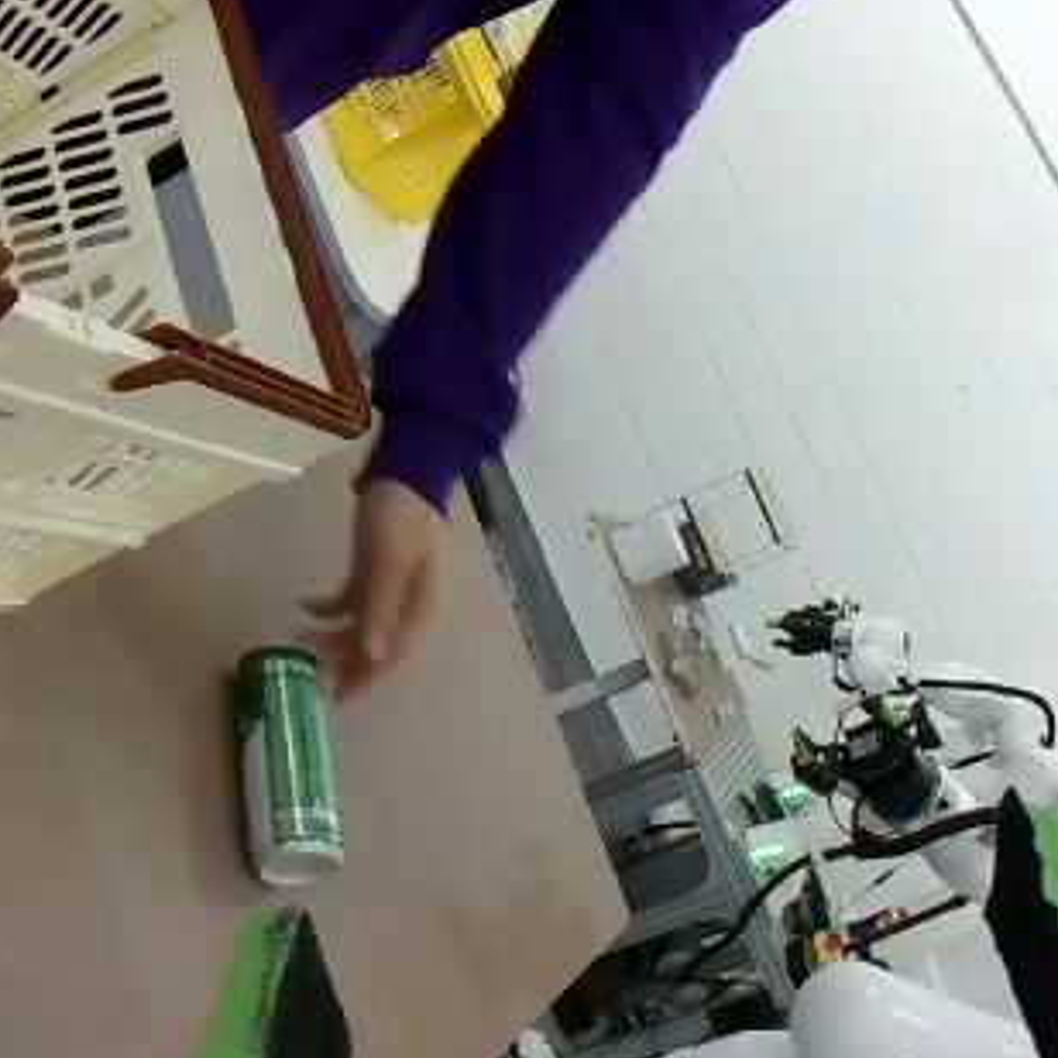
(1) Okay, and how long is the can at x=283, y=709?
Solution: 5.4 inches
